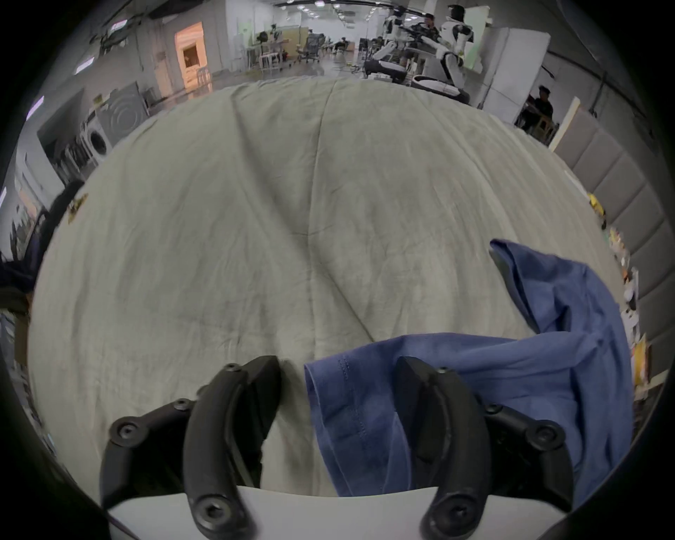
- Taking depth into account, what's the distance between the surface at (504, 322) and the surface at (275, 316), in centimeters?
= 23.1
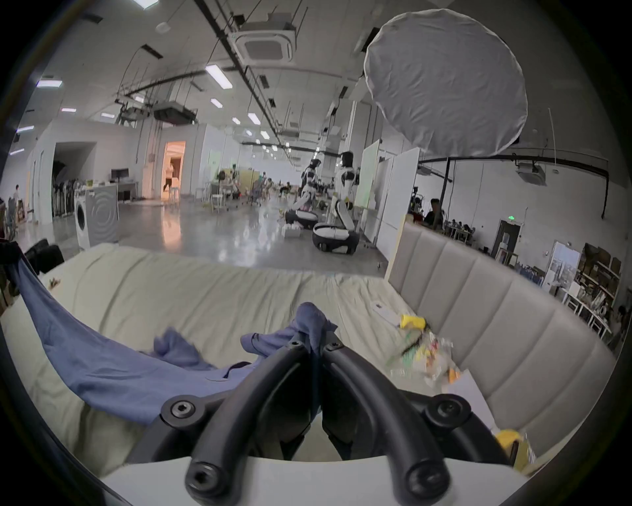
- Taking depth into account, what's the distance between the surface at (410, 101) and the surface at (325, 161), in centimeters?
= 653.7
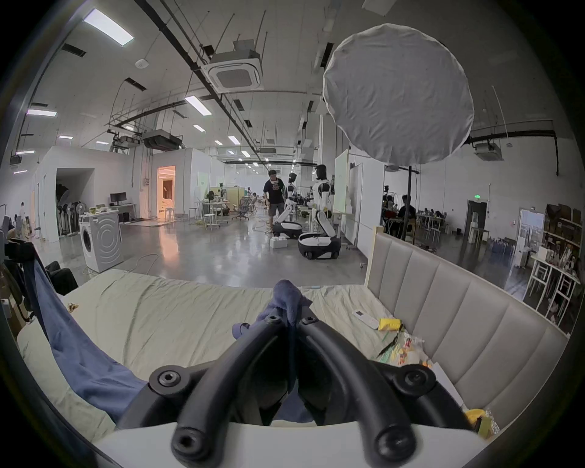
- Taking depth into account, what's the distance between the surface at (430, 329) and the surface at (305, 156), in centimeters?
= 728.6
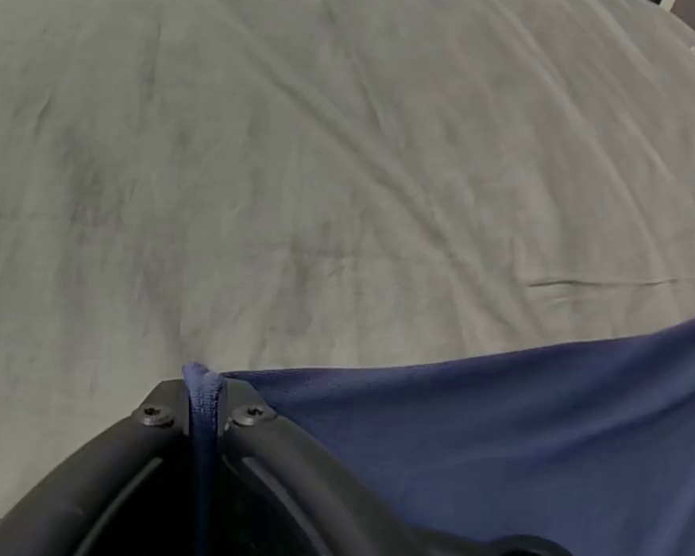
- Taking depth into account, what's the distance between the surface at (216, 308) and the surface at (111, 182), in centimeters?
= 8.6
